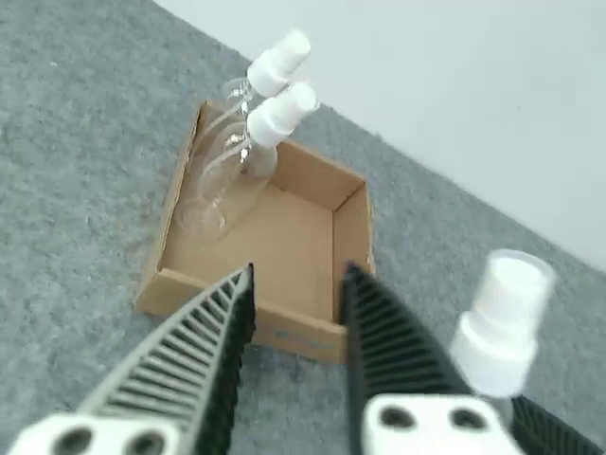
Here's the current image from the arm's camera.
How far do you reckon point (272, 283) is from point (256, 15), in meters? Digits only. 0.282
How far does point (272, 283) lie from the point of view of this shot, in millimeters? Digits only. 323
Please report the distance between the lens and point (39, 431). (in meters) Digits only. 0.072
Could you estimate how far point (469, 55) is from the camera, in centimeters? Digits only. 45.6
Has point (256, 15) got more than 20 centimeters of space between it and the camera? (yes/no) Yes
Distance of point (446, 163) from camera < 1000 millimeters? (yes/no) Yes
